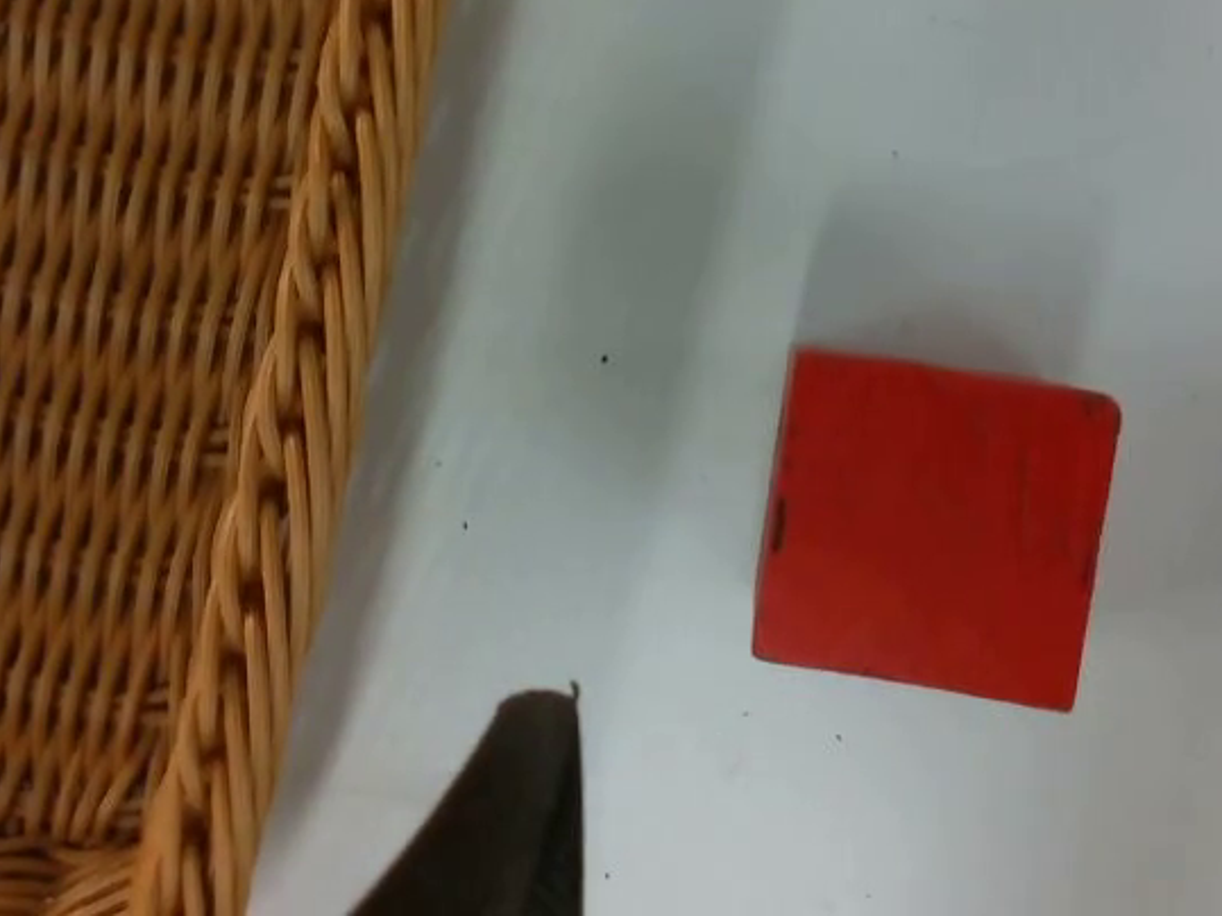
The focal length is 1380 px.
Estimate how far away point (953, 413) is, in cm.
20.8
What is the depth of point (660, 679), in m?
0.27
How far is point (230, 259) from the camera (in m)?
0.26
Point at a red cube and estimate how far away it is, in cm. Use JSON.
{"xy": [935, 524], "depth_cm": 20.9}
